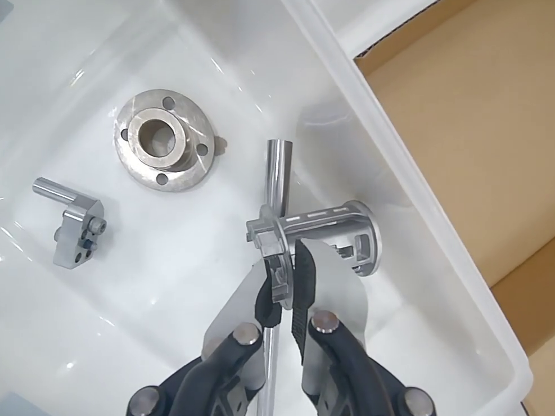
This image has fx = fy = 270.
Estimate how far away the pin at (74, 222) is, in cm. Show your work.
True size ≈ 4.9 cm
Endpoints: (64, 186), (85, 261)
Size in the image = sqrt((85 - 64)^2 + (261 - 186)^2) = 78 px
Depth = focal length * true size / size in the image = 270 * 4.9 / 78 = 17.0 cm
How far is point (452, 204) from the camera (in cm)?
22.3
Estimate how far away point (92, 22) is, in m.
0.137
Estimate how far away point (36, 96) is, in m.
0.142
